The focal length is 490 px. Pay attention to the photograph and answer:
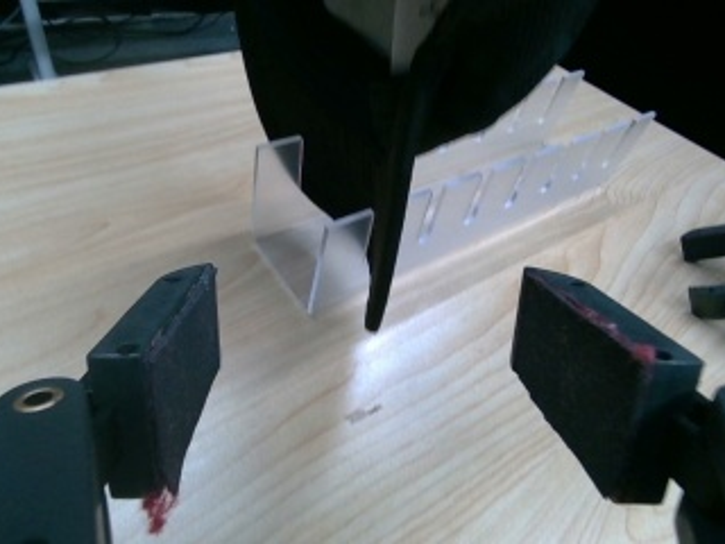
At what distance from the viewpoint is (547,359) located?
9.6 centimetres

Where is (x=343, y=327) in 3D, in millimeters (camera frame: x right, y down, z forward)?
(-13, 36, 316)

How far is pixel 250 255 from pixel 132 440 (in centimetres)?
28.0

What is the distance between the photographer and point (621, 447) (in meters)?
0.076

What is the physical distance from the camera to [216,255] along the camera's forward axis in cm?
33.7

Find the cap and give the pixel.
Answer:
(338,103)

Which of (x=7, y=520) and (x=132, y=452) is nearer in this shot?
(x=7, y=520)

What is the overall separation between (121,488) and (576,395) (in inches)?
2.97

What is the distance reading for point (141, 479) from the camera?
7.1 centimetres

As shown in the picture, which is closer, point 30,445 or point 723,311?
point 30,445

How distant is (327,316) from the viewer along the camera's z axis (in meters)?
0.319

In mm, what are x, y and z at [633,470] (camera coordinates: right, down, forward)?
(40, 29, 76)

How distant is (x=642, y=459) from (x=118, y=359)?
7.7cm

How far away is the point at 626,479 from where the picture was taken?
0.076m

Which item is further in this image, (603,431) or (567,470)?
(567,470)

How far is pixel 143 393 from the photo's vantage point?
0.222 ft

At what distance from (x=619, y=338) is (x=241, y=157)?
0.383m

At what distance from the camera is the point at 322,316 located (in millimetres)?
318
